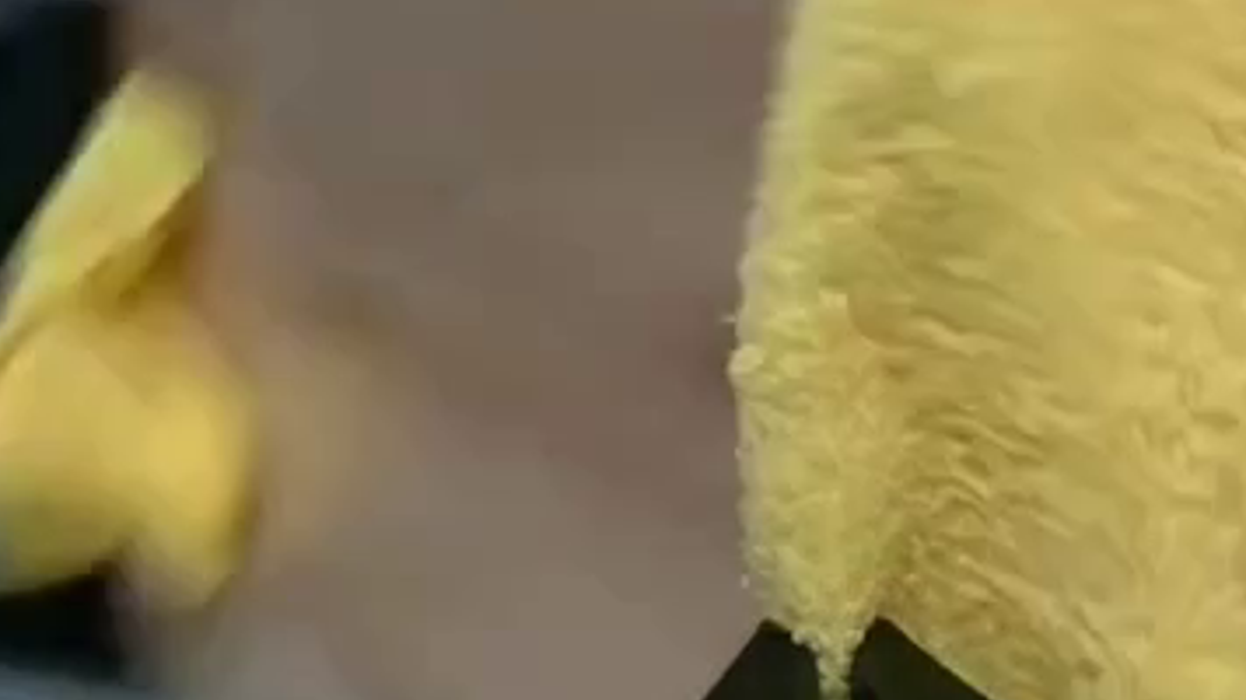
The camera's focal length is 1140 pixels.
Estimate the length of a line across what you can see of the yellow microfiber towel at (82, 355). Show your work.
Physical size ≈ 16.5 cm
Edge pixels: (82, 145), (82, 572)
Apparent size = 572 − 145 = 427 px
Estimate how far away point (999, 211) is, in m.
0.13
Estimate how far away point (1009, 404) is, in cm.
12.2
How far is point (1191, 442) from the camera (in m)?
0.12
